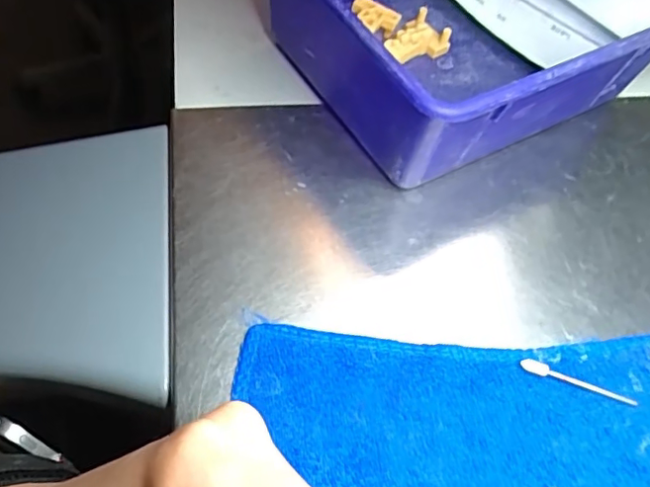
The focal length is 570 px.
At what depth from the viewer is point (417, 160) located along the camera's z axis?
266mm

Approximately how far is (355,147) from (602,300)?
137mm

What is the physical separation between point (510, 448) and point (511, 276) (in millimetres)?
82

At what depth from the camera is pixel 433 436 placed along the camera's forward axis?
0.732ft

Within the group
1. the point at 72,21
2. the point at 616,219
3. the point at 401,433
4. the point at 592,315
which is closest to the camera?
the point at 401,433

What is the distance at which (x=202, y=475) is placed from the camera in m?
0.13

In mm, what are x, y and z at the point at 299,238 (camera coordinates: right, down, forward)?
(-13, -2, 267)

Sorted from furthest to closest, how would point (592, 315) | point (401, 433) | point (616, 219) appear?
point (616, 219), point (592, 315), point (401, 433)

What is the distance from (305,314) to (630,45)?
0.608ft

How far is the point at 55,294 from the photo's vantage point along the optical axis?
1.117ft

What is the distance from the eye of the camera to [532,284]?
0.27 meters

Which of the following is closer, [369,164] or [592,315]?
[592,315]

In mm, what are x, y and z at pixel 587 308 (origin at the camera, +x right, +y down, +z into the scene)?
(116, 30, 264)

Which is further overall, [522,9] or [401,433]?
[522,9]

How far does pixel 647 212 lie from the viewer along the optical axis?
29.8 centimetres

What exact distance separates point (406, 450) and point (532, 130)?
0.18m

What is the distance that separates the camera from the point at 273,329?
240mm

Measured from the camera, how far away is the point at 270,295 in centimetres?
25.0

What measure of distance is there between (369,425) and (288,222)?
4.02 inches

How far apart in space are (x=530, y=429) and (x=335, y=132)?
0.17 m

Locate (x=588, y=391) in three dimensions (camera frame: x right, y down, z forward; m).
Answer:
(0.107, 0.061, 0.239)

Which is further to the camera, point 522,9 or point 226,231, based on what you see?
point 522,9

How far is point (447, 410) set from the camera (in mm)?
229
